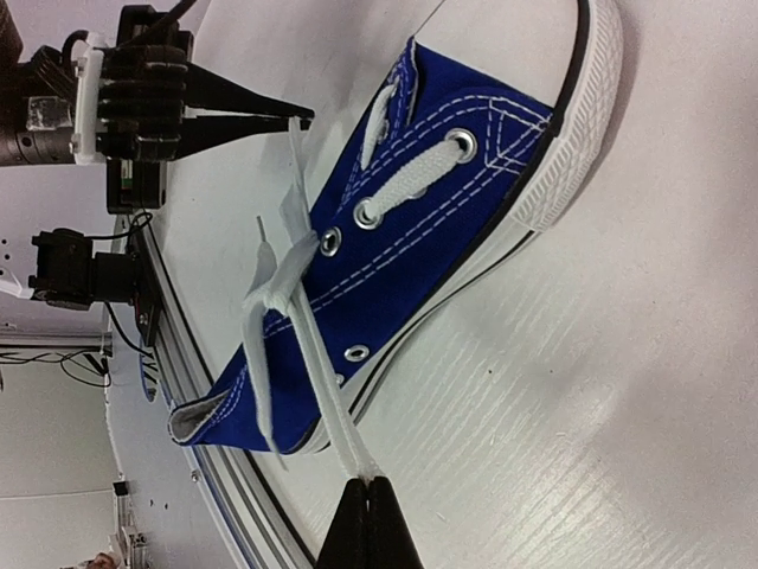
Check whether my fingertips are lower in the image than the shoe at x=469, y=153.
yes
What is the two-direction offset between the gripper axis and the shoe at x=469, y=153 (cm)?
2.4 cm to the right; 7.3 cm up
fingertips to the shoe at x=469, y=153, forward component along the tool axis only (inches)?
1.9 in
